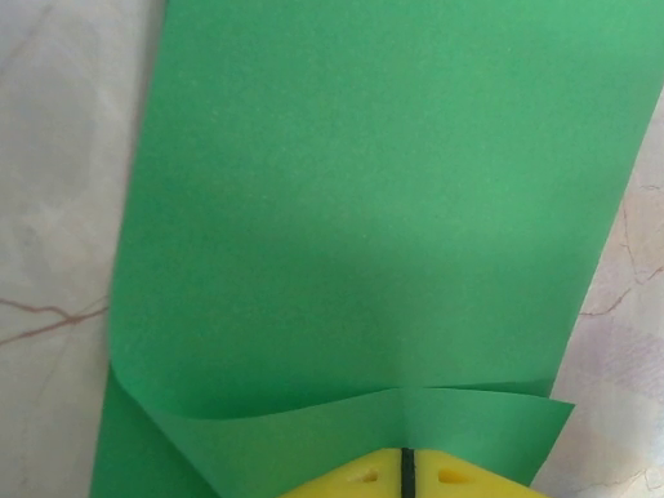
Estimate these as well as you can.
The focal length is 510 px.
[INFO] horizontal and vertical end effector correction for the green sheet at (x=382, y=163): left 0.4 cm, up 5.6 cm
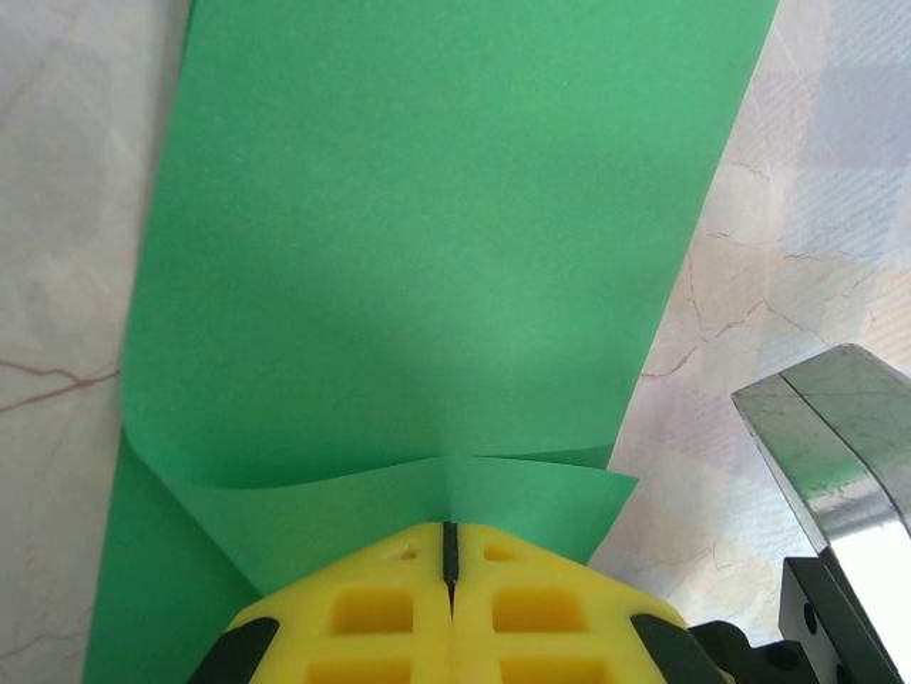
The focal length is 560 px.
[INFO] horizontal and vertical end effector correction for the green sheet at (x=424, y=207): left 0.4 cm, up 5.6 cm
